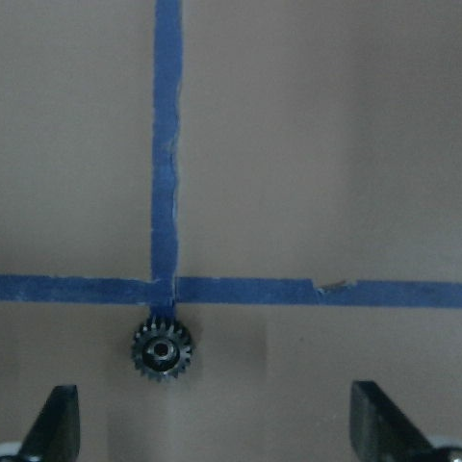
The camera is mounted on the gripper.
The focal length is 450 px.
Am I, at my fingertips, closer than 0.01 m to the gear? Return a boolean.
False
